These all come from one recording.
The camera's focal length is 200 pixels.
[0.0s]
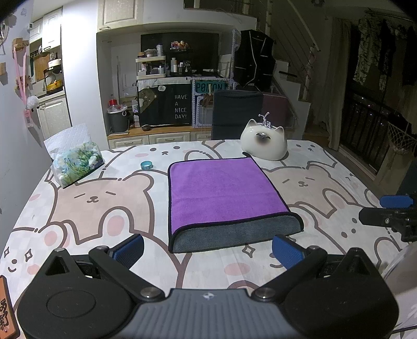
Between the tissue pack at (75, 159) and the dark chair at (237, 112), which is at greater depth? dark chair
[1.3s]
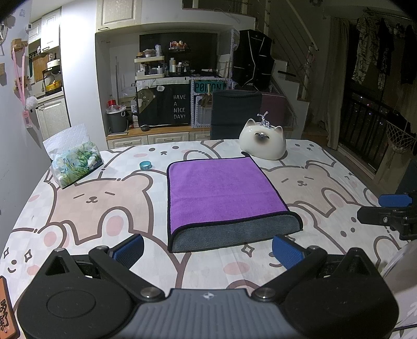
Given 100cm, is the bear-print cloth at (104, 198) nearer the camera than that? Yes
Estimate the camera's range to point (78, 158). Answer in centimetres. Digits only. 52.5
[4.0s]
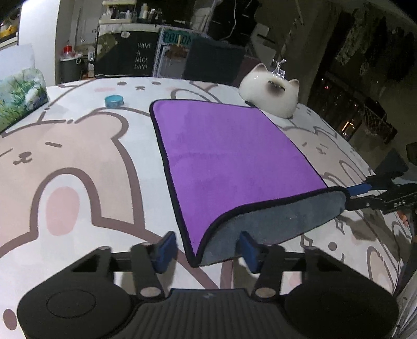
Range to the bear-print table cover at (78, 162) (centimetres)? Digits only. 21.0
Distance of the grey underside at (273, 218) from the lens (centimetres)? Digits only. 19.6
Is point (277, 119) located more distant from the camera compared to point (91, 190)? Yes
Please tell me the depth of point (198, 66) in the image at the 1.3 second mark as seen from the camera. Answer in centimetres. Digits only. 208.2
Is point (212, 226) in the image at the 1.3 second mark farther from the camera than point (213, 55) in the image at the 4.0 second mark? No
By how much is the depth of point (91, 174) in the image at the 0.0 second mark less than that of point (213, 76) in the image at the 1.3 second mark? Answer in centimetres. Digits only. 153.0
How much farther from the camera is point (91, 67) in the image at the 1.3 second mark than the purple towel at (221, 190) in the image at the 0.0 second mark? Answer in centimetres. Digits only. 94.8
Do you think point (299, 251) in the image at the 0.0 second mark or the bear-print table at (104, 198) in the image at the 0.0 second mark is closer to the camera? point (299, 251) in the image at the 0.0 second mark
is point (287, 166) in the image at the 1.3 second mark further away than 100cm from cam No
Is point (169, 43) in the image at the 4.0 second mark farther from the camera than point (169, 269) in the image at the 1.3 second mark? Yes
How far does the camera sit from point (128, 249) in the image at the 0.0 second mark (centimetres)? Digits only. 11.6
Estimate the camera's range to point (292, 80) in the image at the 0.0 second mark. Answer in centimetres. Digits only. 198.9
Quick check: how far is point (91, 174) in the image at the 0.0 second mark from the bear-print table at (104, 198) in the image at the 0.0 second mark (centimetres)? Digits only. 15.8
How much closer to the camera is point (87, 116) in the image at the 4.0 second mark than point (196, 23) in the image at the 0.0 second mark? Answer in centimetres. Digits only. 121.4
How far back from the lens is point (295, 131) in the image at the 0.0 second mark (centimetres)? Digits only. 246.8
